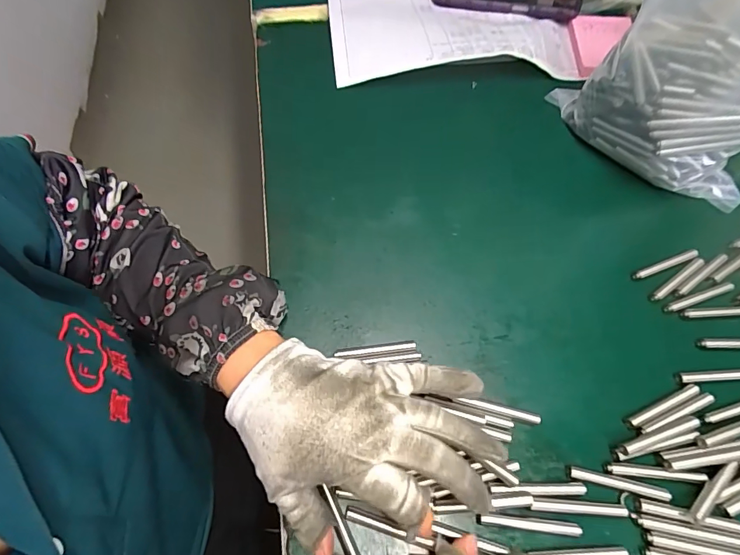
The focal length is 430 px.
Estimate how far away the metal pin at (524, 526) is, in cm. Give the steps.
Edge pixels: (479, 516), (582, 531)
True size ≈ 6.2 cm
Size in the image = sqrt((582 - 479)^2 + (531 - 516)^2) = 104 px
Distance = focal length * true size / size in the image = 430 * 6.2 / 104 = 25.6 cm
